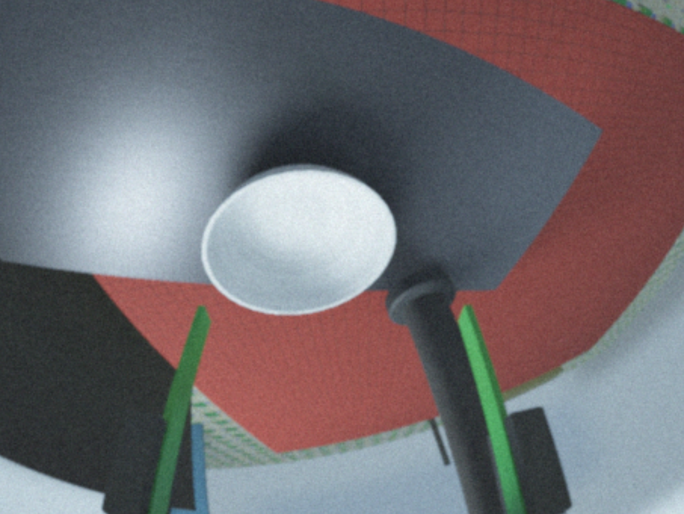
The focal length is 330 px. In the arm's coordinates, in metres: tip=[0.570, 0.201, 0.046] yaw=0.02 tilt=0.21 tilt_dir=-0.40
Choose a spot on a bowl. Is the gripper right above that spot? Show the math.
Bowl: at (298, 239)
Spot straight below the gripper: (300, 168)
Offset right in the image: about -0.005 m
Offset up in the image: about -0.087 m
Image right, in the arm's axes = (cos(yaw), sin(yaw)) = (cos(0.02), sin(0.02)) = (1.000, 0.020)
Image up, in the arm's axes = (-sin(yaw), cos(yaw)) = (-0.020, 1.000)
Move = offset right * image right + offset up * image up = -0.005 * (1.000, 0.020) + (-0.087) * (-0.020, 1.000) = (-0.003, -0.087) m
Target = tip + move = (0.570, 0.201) + (-0.003, -0.087) = (0.567, 0.114) m
Distance to move = sqrt((-0.003)^2 + (-0.087)^2) = 0.087 m
Lined up (within 0.02 m)? 0.087 >= 0.02, so no
